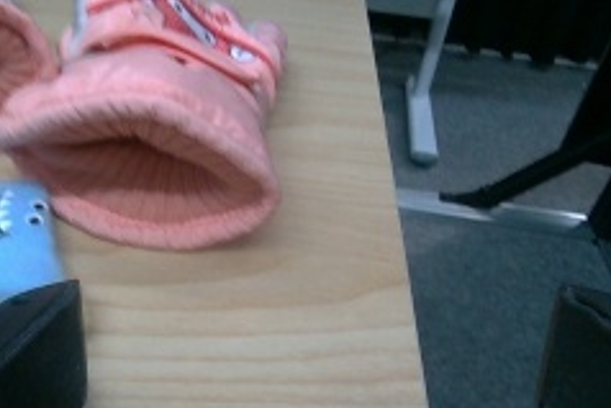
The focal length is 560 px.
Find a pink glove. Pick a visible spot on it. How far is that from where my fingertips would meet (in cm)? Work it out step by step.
Where the fingertips would meet: at (299, 319), depth ≈ 11.2 cm
Pink glove: at (137, 134), depth ≈ 16.6 cm
Ahead = object depth − fingertip depth = 16.6 − 11.2 = 5.4 cm
Right of the fingertips ≈ -4.4 cm
Down from the fingertips ≈ -5.2 cm
Straight-line distance = √(ahead² + right² + down²) = √(5.4² + (-4.4)² + (-5.2)²) = 8.7 cm
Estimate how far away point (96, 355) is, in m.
0.153
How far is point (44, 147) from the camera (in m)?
0.177
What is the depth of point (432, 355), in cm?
100.8
